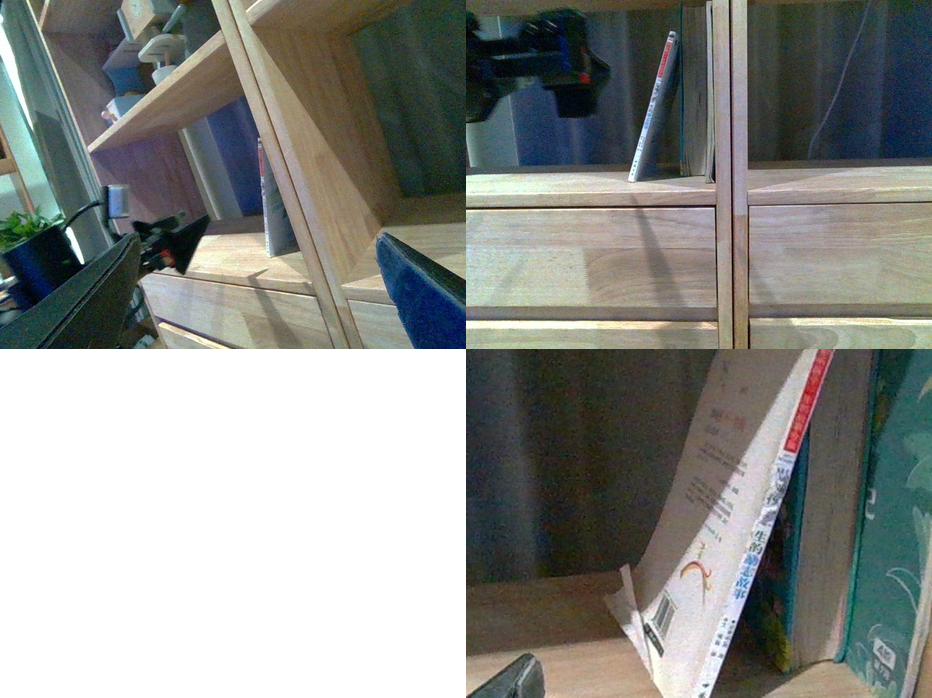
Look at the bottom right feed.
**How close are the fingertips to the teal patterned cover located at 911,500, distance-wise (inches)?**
The teal patterned cover located at 911,500 is 7.3 in away.

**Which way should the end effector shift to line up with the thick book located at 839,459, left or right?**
Right!

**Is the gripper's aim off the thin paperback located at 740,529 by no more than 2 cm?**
No.

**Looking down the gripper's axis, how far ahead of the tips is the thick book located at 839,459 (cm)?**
Estimated 19.9 cm.

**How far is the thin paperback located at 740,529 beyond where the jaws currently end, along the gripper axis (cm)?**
Around 15.1 cm to go.

